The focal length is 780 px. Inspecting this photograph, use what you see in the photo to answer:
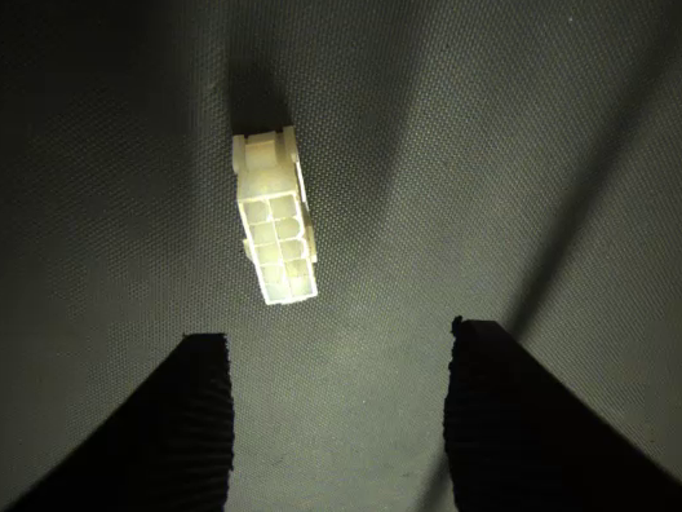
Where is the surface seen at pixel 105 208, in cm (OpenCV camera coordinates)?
(-4.7, -0.9, 15.7)

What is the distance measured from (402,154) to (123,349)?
0.251 feet

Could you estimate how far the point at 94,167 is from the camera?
152 mm

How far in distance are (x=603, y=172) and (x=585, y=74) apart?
0.080ft

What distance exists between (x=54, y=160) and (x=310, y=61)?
0.052 m

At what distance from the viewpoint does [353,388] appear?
0.643ft

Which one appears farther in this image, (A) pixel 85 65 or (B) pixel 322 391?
(B) pixel 322 391

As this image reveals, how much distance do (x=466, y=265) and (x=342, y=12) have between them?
0.066 metres

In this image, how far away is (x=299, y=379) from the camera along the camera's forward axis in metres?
0.191

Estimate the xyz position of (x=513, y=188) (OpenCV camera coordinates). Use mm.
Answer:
(37, -15, 170)

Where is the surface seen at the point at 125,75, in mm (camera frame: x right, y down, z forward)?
(-39, -33, 142)

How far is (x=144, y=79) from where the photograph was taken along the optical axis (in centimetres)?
14.3

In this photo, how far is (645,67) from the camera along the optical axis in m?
0.159

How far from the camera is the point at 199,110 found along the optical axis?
0.487 ft

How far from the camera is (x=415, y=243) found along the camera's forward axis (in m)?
0.174

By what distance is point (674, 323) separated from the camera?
203 mm

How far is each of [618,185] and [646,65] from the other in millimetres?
28

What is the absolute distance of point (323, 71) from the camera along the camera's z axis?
0.148 meters
